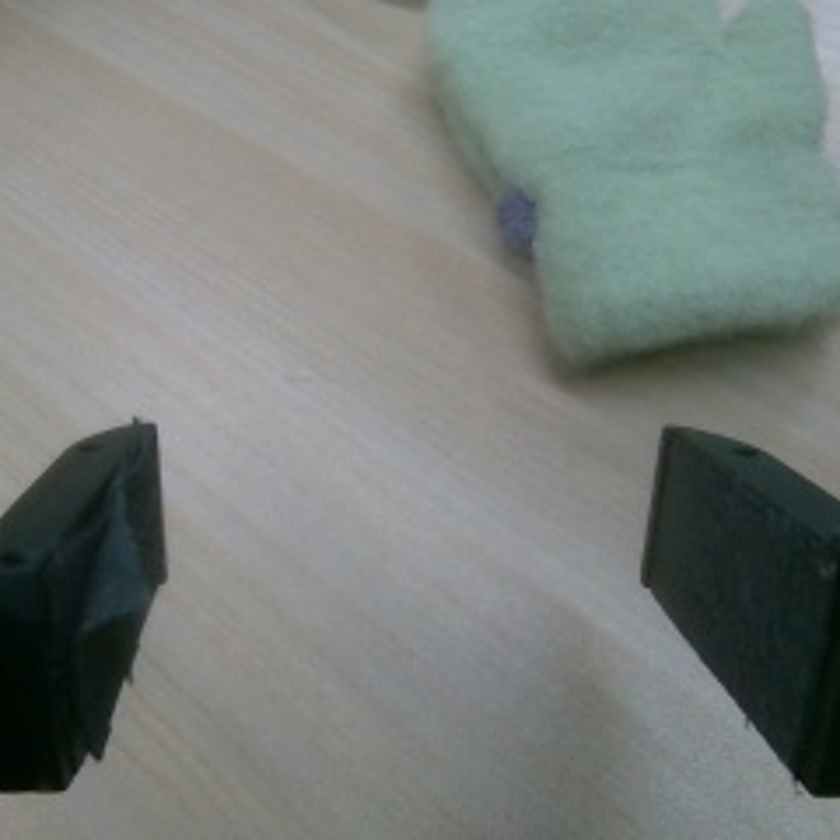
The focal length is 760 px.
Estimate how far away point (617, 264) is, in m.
0.14
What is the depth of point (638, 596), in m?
0.13
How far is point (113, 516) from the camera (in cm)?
7.9
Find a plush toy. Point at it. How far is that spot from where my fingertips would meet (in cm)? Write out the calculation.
Where the fingertips would meet: at (394, 464), depth ≈ 11.2 cm
Plush toy: at (638, 110), depth ≈ 15.9 cm
Ahead = object depth - fingertip depth = 15.9 - 11.2 = 4.7 cm
Right of the fingertips ≈ 5.5 cm
Down from the fingertips ≈ -7.1 cm
Straight-line distance = √(ahead² + right² + down²) = √(4.7² + 5.5² + (-7.1)²) = 10.1 cm
